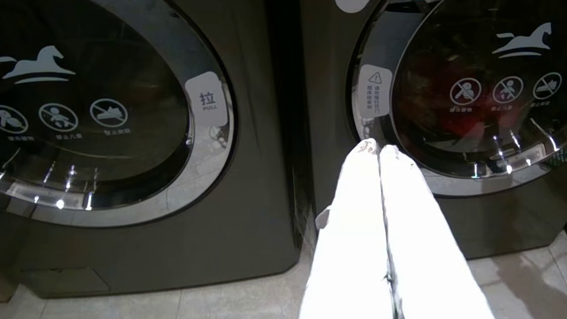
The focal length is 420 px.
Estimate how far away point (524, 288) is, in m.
1.073
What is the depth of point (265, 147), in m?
0.782
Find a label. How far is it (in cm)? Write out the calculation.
Position in the image: (203, 87)
Edge pixels: (191, 105), (224, 96)
Size in pixels = √((224 - 191)² + (105 - 96)²) = 34 px
Actual size ≈ 5.5 cm
Distance from the camera = focal length × actual size / size in pixels = 420 × 5.5 / 34 = 67.9 cm
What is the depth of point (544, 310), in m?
1.031
